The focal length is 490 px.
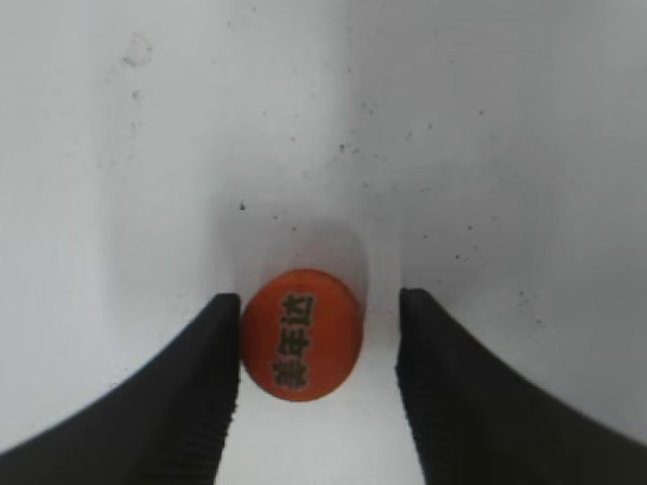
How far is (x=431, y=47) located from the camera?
0.374 ft

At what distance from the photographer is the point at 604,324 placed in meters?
0.122

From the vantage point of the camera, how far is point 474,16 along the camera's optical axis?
0.366ft

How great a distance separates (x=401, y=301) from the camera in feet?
0.387

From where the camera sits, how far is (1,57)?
4.99 inches

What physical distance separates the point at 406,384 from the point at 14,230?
0.111 metres

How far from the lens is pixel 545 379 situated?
0.413 feet

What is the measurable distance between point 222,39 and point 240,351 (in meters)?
0.074

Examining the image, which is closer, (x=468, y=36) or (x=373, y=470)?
(x=468, y=36)

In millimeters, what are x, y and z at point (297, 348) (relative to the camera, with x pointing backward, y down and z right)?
(-109, 27, -6)

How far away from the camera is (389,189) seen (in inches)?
4.78

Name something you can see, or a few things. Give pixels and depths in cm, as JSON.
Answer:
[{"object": "cap", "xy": [301, 332], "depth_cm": 10.9}]

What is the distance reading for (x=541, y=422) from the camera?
68 millimetres

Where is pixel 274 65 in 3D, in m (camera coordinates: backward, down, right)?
(-0.119, -0.038, -0.012)

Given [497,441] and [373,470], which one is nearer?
[497,441]

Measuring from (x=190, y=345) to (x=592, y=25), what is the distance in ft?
0.352

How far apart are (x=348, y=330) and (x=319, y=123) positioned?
5.0 centimetres

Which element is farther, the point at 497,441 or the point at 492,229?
the point at 492,229
